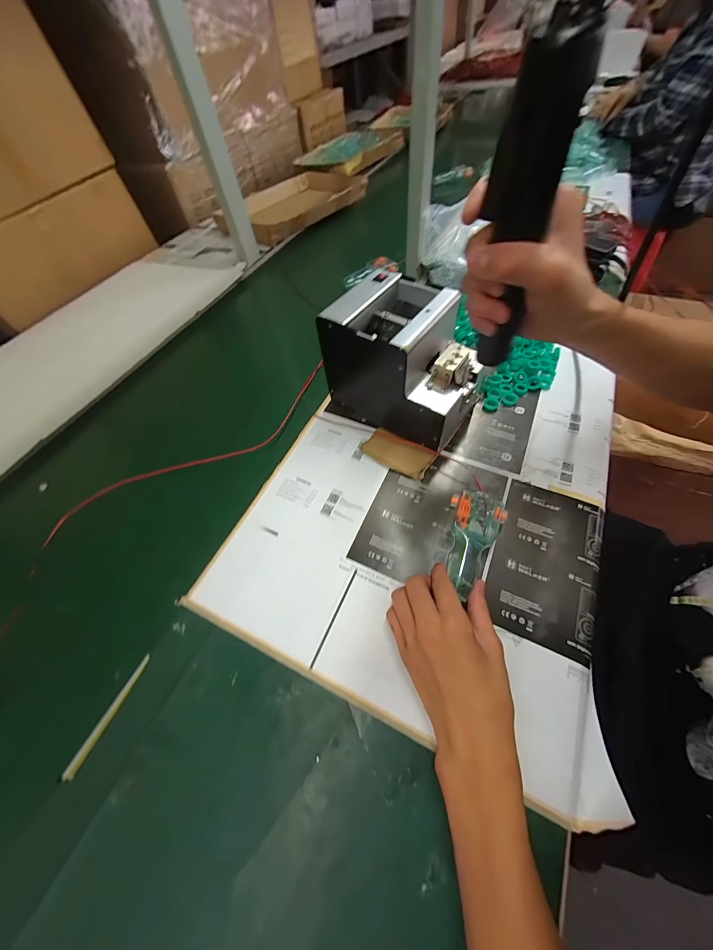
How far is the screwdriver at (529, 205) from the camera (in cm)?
23.3
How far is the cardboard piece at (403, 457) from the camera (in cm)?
43.4
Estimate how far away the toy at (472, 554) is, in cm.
35.2
